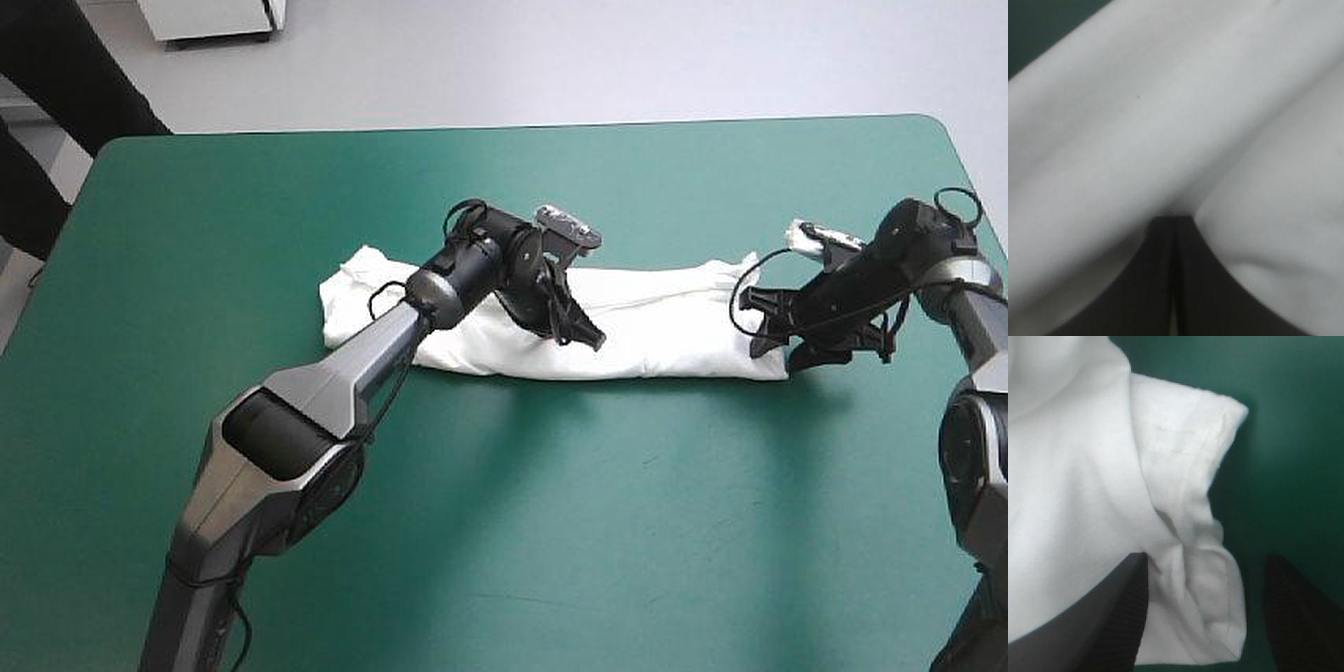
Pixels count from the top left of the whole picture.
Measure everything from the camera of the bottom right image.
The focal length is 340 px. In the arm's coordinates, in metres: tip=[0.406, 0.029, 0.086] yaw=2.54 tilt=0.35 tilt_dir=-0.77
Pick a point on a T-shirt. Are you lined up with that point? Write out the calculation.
T-shirt: at (1064, 475)
Spot straight below the gripper: (1206, 578)
Gap right in the picture ≈ -0.047 m
Gap up in the picture ≈ 0.035 m
Picture right, in the arm's axes = (cos(yaw), sin(yaw)) = (cos(2.54), sin(2.54)) = (-0.824, 0.566)
Picture up, in the arm's axes = (-sin(yaw), cos(yaw)) = (-0.566, -0.824)
Move = gap right · picture right + gap up · picture up = -0.047 · (-0.824, 0.566) + 0.035 · (-0.566, -0.824) = (0.019, -0.055) m
Goal = tip + move = (0.406, 0.029) + (0.019, -0.055) = (0.425, -0.026) m
Length of the move = √(0.019² + (-0.055)²) = 0.058 m
Lined up (within 0.02 m)? 0.058 ≥ 0.02, so no
